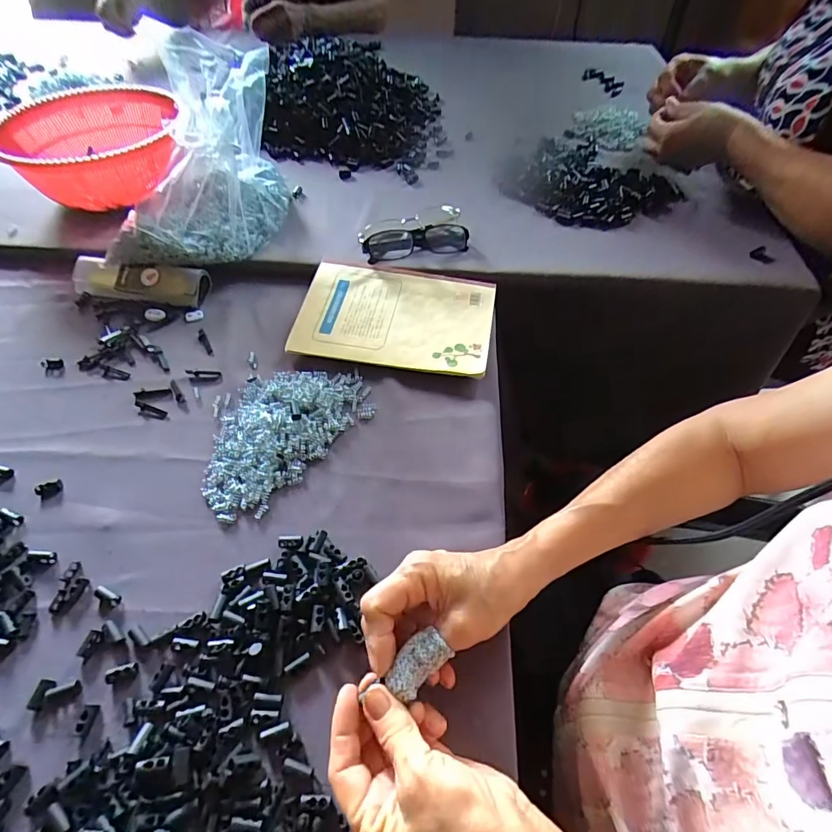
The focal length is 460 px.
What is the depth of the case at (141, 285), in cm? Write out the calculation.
Endpoints: (71, 275), (209, 290)
Actual size ≈ 16.0 cm
Apparent size = √((209 − 71)² + (290 − 275)²) = 139 px
Depth = focal length × actual size / apparent size = 460 × 16.0 / 139 = 52.9 cm
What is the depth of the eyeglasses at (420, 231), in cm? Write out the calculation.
Endpoints: (358, 243), (467, 228)
Actual size ≈ 13.2 cm
Apparent size = √((467 − 358)² + (243 − 228)²) = 110 px
Depth = focal length × actual size / apparent size = 460 × 13.2 / 110 = 55.2 cm
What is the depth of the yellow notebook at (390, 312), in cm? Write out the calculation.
Endpoints: (300, 306), (491, 334)
Actual size ≈ 20.8 cm
Apparent size = √((491 − 300)² + (334 − 306)²) = 193 px
Depth = focal length × actual size / apparent size = 460 × 20.8 / 193 = 49.6 cm
